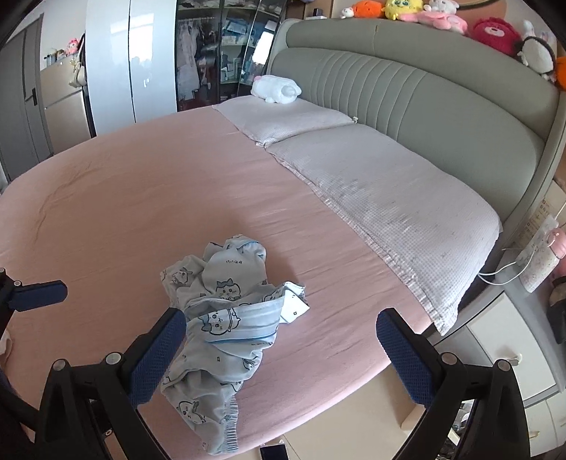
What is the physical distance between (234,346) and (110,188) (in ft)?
1.955

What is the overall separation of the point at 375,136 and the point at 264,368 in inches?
28.33

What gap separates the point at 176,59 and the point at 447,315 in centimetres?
217.5

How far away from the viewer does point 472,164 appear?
0.463 metres

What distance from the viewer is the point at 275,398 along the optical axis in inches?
8.46

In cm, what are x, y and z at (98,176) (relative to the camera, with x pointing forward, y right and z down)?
(55.8, -60.6, -18.7)

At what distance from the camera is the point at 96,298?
27.7 centimetres

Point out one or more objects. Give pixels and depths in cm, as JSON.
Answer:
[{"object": "pink bed sheet", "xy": [135, 192], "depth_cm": 49.3}, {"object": "crumpled light-blue garment", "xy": [223, 319], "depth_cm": 20.2}]

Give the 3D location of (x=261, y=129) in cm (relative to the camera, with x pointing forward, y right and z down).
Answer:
(75.1, -7.6, -35.5)

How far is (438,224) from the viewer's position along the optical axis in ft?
1.240

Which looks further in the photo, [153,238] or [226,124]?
[226,124]

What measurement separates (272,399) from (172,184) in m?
0.518

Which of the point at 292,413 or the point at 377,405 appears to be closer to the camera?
the point at 292,413

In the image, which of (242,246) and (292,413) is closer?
(292,413)

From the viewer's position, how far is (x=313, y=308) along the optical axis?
31.3 cm

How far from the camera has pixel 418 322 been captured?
297mm

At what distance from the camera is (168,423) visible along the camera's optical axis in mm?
171

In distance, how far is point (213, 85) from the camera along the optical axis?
5.501 feet
